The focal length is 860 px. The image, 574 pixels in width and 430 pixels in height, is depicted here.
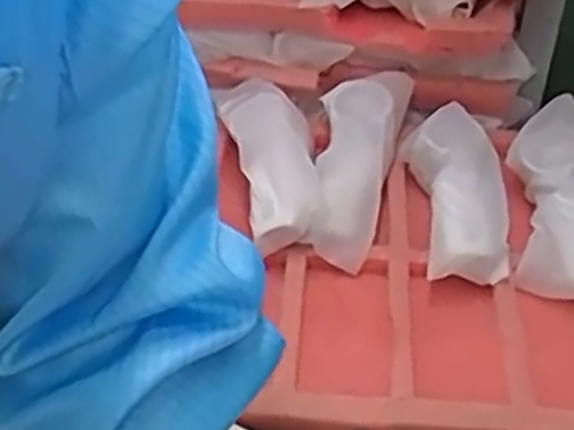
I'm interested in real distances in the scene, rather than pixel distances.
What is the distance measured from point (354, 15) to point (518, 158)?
200mm

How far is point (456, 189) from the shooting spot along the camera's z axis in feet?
2.31

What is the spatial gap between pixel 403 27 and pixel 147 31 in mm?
544

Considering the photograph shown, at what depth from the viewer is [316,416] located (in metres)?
0.57

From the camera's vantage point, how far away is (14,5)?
0.21 meters

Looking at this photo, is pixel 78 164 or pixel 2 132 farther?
pixel 78 164

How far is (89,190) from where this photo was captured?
0.31 meters

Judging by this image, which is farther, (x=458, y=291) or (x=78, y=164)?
(x=458, y=291)

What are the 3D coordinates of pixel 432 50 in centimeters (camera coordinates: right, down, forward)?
(13.0, -14.8, 76.7)

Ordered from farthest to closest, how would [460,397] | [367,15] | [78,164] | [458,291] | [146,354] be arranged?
[367,15]
[458,291]
[460,397]
[146,354]
[78,164]

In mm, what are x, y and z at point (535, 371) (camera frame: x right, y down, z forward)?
(175, 110, 603)

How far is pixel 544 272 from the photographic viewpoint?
67.8 centimetres

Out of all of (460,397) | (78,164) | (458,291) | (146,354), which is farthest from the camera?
(458,291)

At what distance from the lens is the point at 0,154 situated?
260 mm

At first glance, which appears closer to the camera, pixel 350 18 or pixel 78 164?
pixel 78 164

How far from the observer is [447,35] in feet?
2.47

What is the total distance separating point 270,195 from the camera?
2.267ft

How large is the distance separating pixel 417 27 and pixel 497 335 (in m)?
0.29

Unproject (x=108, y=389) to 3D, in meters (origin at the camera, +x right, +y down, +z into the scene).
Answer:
(-0.070, 0.069, 0.338)

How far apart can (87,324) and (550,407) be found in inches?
13.71

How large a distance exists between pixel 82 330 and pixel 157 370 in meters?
0.04

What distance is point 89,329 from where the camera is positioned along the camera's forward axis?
0.35 meters

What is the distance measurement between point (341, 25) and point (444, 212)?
0.22m
